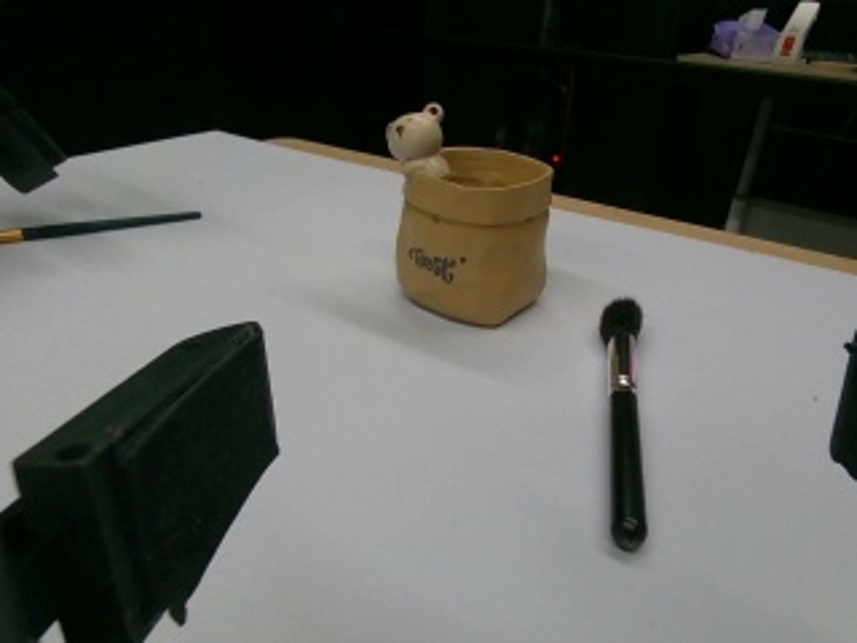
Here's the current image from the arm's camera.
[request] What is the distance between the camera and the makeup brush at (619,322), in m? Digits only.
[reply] 0.29
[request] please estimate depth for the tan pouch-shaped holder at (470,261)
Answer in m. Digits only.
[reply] 0.29
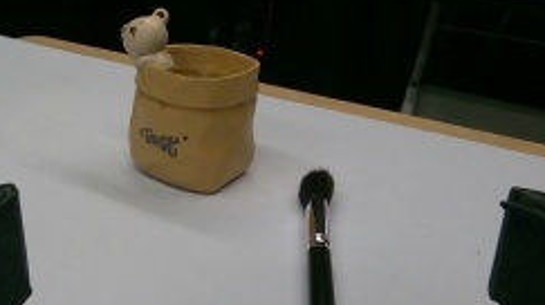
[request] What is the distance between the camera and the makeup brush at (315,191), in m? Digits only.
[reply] 0.29
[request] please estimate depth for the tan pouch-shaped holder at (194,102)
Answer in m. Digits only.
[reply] 0.28
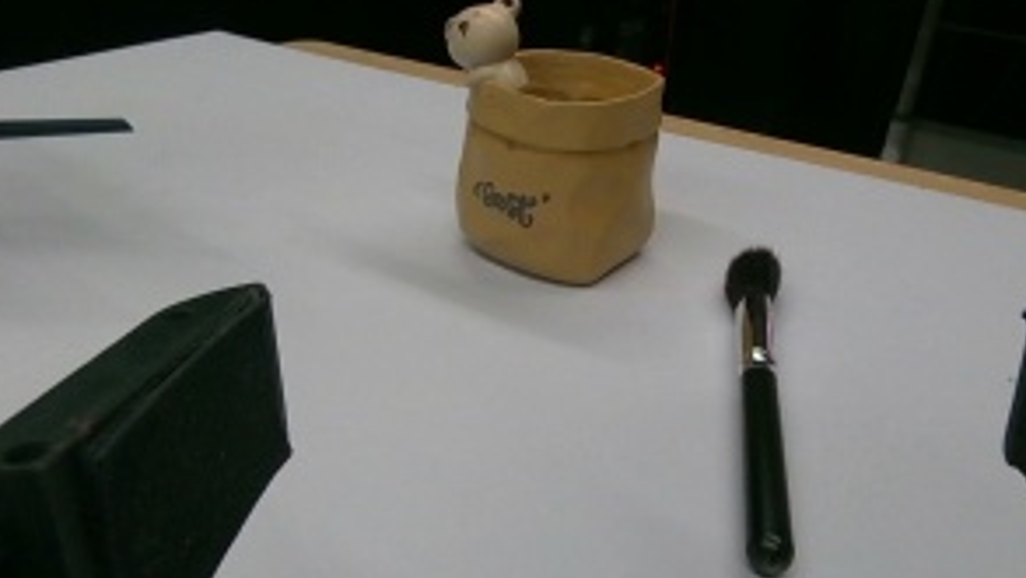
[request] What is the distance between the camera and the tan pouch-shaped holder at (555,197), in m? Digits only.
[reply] 0.29
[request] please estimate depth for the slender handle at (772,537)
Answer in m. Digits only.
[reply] 0.18
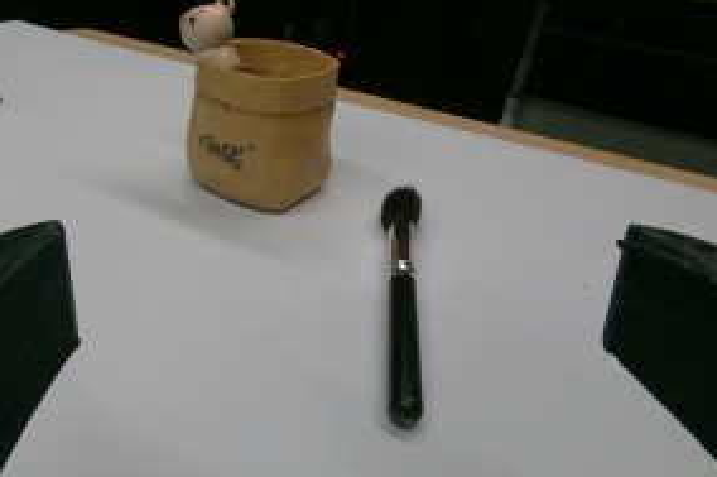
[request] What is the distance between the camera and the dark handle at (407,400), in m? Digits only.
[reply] 0.18
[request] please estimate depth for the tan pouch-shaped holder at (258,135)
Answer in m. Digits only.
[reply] 0.28
